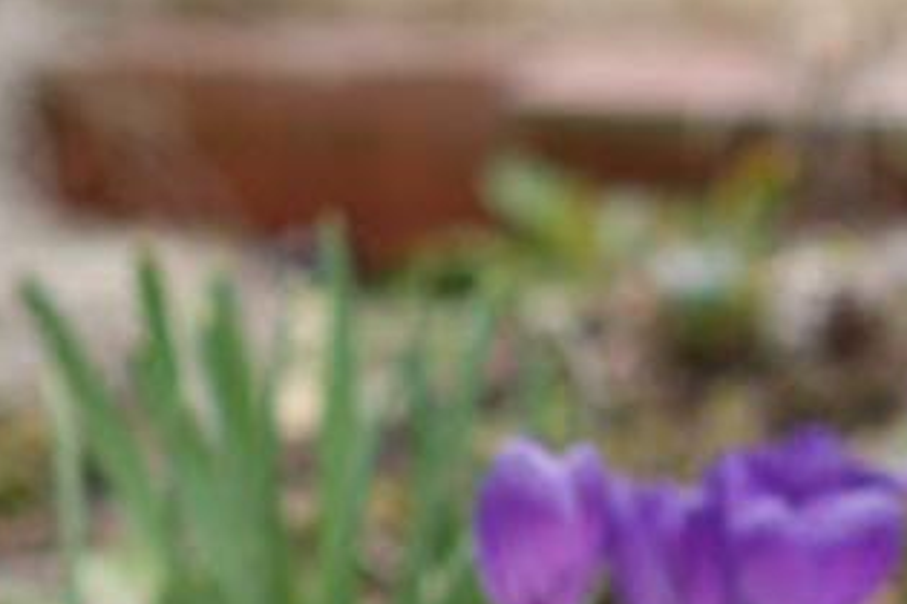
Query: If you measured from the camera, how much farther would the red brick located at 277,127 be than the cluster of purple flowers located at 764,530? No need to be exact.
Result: around 104 cm
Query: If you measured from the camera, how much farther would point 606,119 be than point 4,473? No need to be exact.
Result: around 31 cm
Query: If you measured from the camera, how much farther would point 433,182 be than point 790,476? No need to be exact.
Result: around 98 cm
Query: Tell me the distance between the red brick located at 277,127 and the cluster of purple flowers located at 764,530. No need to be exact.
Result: around 108 cm
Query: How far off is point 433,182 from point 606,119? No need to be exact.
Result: around 10 cm
